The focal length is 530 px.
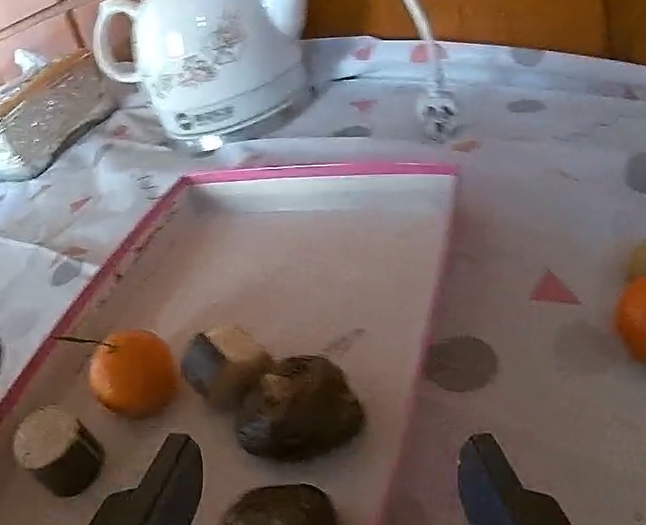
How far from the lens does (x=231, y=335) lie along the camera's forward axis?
8.51 inches

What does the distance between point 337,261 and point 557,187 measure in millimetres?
141

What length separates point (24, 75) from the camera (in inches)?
21.72

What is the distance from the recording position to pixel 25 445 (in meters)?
0.193

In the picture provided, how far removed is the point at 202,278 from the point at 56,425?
12.5 cm

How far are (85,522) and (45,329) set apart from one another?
15.7cm

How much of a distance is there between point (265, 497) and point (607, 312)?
0.173 m

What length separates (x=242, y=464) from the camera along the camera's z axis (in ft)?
0.651

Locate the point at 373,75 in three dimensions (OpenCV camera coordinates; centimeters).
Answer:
(4.7, -17.9, 48.1)

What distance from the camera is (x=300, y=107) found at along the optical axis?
466mm

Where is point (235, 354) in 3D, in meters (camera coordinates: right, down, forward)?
(-0.035, 0.036, 0.205)

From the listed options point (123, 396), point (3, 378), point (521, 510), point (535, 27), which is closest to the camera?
point (521, 510)

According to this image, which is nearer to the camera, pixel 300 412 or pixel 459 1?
pixel 300 412

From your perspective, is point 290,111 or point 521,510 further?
point 290,111

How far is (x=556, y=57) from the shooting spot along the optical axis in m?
0.385

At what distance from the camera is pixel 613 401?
0.610 ft

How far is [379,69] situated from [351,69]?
30 millimetres

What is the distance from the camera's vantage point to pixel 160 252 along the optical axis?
0.325 meters

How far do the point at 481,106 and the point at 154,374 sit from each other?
322 millimetres

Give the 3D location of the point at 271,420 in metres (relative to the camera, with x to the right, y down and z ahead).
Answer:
(-0.019, 0.057, 0.183)

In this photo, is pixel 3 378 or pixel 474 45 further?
pixel 474 45

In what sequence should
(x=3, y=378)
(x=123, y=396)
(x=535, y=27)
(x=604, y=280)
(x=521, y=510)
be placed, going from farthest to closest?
(x=535, y=27), (x=3, y=378), (x=604, y=280), (x=123, y=396), (x=521, y=510)

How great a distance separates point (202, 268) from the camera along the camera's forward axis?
306 millimetres
